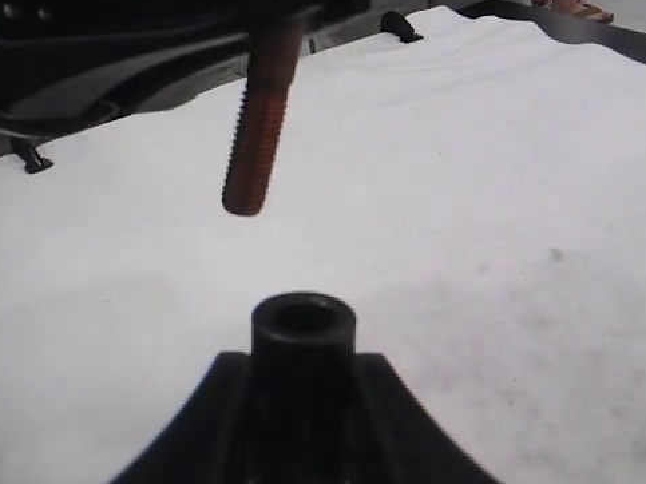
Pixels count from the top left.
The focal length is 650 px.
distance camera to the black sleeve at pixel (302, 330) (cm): 11.2
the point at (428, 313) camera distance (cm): 35.6
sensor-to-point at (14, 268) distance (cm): 45.6
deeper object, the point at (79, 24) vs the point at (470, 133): point at (470, 133)
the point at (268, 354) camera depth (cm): 10.6
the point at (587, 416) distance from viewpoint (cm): 28.9
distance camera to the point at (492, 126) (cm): 51.7
